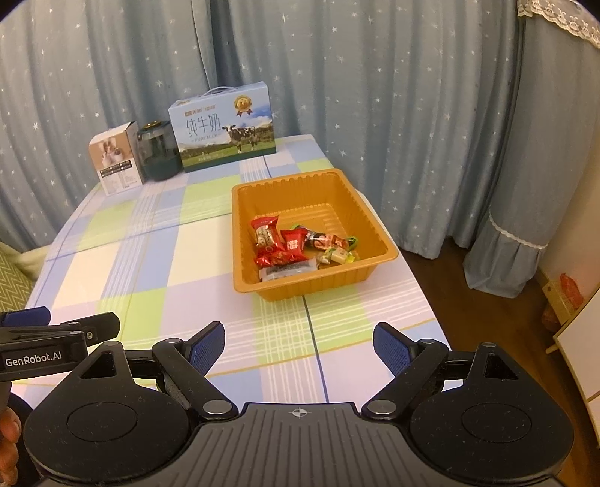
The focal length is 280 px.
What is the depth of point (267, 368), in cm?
32.3
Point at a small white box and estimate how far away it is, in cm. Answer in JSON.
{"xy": [113, 149], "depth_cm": 62.8}
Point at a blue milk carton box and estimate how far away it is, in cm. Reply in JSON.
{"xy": [221, 126], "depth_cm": 68.2}
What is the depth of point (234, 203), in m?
0.475
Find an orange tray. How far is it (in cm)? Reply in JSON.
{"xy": [319, 200], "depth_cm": 55.6}
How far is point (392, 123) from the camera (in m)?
1.029
